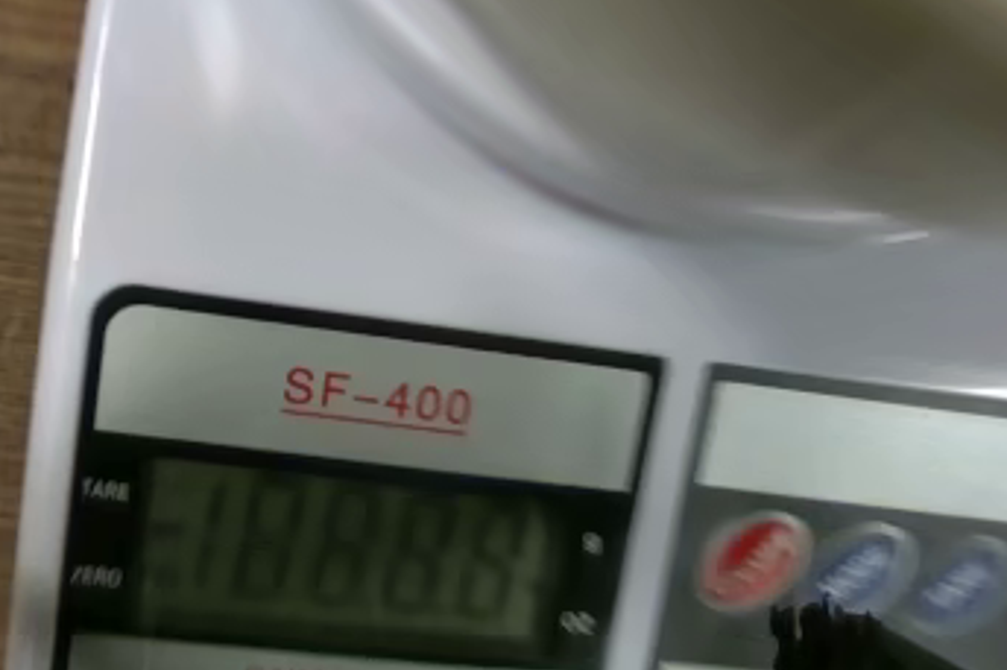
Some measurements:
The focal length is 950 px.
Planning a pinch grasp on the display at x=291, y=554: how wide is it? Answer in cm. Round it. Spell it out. Two centimetres
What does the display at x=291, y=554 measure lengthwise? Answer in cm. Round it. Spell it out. Five centimetres
